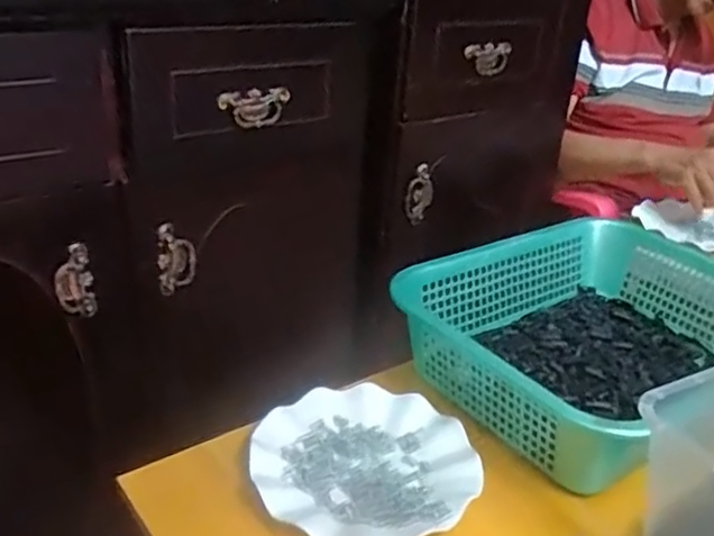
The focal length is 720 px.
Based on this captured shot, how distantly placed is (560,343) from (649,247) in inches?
8.09

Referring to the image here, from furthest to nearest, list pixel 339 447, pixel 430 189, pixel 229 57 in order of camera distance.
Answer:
1. pixel 430 189
2. pixel 229 57
3. pixel 339 447

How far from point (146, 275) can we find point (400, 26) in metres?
0.445

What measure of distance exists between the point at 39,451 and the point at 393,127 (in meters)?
0.596

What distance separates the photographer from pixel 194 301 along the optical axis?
0.988 metres

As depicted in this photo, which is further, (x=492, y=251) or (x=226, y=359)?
(x=226, y=359)

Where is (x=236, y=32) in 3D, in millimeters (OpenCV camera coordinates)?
(-128, -251, 773)

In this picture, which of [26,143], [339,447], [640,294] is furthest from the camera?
[640,294]

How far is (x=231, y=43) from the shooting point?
777 mm

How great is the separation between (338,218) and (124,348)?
0.335 meters

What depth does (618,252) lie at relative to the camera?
0.897 meters

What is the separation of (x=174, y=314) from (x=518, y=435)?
1.750 feet

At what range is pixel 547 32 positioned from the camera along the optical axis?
1029mm

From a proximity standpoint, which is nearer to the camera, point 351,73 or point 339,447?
point 339,447

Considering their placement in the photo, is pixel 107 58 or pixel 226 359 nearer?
pixel 107 58

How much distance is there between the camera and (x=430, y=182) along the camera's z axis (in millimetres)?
1022

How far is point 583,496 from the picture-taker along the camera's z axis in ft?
1.957

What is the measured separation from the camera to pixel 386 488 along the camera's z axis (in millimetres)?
587

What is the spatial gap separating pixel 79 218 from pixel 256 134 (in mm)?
216

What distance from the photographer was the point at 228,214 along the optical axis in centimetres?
90.4

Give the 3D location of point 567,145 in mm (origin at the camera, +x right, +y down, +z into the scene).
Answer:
(356, -207, 1197)

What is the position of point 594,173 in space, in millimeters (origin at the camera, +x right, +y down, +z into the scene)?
(409, -162, 1218)

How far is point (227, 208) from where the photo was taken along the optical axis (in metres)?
0.898
